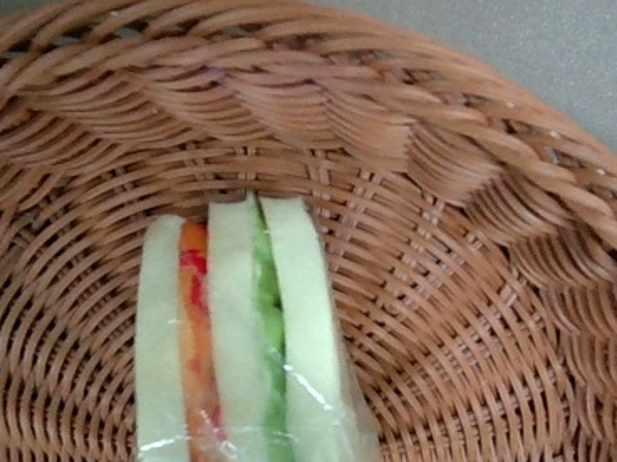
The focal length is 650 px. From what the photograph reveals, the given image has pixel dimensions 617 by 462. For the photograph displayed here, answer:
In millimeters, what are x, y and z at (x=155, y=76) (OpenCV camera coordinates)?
(-34, -34, 153)

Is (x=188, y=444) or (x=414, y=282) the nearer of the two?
(x=188, y=444)

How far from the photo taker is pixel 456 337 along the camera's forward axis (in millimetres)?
197

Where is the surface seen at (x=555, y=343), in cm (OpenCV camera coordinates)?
(7.8, 3.6, 19.8)

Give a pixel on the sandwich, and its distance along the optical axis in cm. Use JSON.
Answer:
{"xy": [257, 461], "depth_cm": 14.0}

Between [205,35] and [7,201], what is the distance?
0.091 m

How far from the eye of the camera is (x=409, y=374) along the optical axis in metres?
0.202

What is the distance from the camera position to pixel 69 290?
0.213 metres

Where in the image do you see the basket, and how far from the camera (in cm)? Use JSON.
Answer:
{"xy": [552, 338], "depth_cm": 19.7}

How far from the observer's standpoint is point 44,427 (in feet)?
0.749

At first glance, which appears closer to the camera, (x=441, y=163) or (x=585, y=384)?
(x=441, y=163)

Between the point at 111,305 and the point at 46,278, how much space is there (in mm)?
22

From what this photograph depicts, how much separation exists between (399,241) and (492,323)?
1.52 inches

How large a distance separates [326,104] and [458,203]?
51 mm

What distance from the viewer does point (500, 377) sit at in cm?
20.0

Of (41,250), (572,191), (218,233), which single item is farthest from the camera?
(41,250)

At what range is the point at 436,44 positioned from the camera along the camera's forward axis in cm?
14.0

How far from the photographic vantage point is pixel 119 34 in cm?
14.7

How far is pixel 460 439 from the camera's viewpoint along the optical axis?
20.6 centimetres
